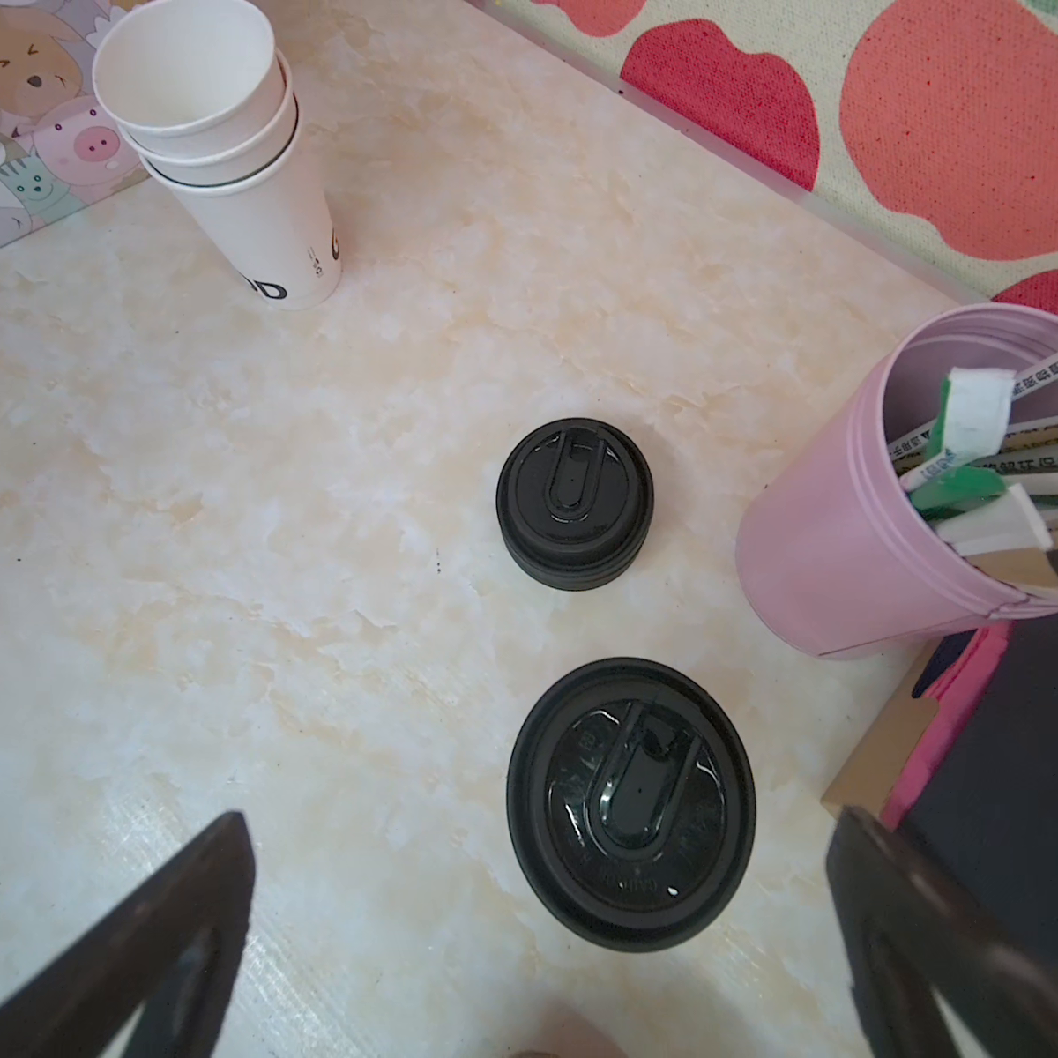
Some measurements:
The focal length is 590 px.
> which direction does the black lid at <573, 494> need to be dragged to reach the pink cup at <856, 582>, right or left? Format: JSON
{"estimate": "right"}
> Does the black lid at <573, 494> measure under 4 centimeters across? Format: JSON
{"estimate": false}
